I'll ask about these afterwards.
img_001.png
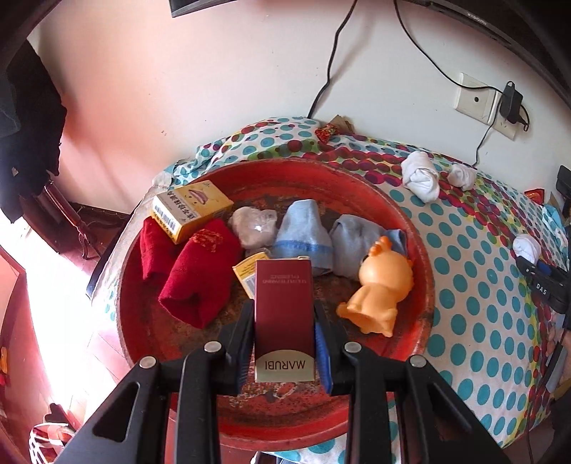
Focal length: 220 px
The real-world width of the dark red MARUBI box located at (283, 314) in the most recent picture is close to 27 mm.
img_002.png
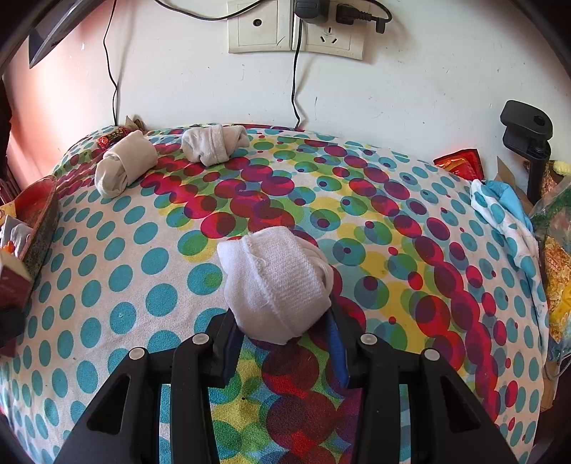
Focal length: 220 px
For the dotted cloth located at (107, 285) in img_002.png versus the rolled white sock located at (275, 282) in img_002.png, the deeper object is the dotted cloth.
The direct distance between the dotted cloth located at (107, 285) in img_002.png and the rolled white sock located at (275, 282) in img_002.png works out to 138 mm.
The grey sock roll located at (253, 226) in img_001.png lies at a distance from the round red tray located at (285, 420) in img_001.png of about 181 mm.
